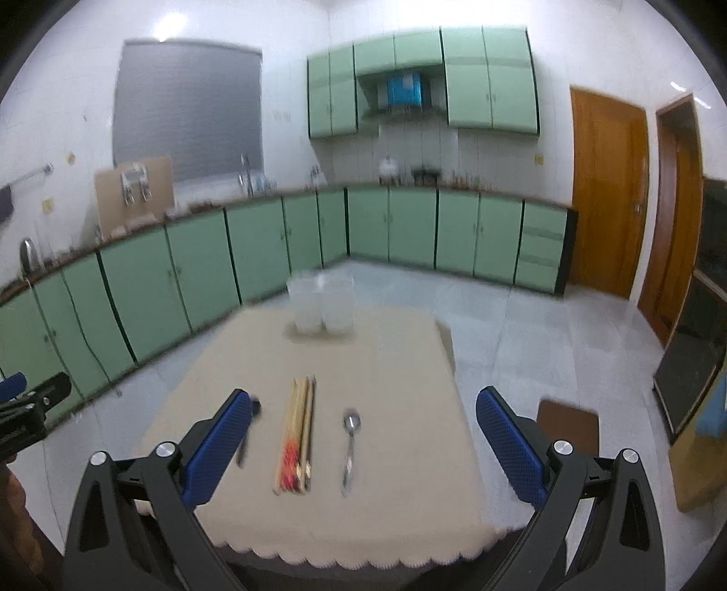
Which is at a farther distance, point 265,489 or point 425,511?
point 265,489

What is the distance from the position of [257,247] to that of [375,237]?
47.71 inches

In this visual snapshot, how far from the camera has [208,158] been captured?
5.876ft

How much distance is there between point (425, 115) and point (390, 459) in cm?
273.0

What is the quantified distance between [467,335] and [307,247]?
149.5 cm

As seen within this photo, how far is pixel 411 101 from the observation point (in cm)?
207.9

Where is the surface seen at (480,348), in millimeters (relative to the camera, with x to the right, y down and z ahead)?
(644, 212, 1452)

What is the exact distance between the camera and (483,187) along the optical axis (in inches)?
93.63

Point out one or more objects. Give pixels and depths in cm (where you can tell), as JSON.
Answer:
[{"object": "silver spoon", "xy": [350, 448], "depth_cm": 38.9}, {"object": "wooden door", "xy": [609, 191]}, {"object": "beige-clothed table", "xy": [386, 364], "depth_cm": 57.0}, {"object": "white two-compartment holder", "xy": [323, 305], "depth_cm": 64.2}, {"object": "brown stool", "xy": [565, 425], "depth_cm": 65.8}]

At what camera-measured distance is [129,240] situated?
106.4 cm

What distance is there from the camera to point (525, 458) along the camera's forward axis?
0.246 feet

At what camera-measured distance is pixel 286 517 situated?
0.280 metres

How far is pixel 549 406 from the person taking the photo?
746mm

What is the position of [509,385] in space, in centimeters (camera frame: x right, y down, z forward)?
(69.5, 35.8, 117.4)

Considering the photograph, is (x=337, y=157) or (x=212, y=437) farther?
(x=337, y=157)

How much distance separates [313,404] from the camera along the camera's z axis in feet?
1.549

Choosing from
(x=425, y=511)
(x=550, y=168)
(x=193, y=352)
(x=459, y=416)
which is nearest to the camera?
(x=425, y=511)

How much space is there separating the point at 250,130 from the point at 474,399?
8.897 feet
